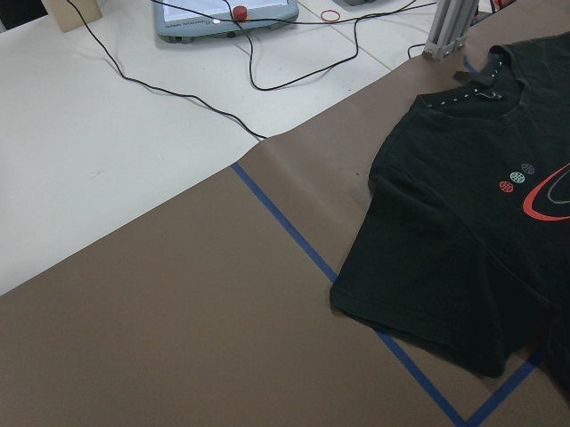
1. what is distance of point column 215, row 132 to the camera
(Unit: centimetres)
72.8
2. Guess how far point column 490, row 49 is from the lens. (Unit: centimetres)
66.2
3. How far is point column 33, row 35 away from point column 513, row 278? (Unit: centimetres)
101.4
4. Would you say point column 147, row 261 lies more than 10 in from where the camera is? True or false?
True.
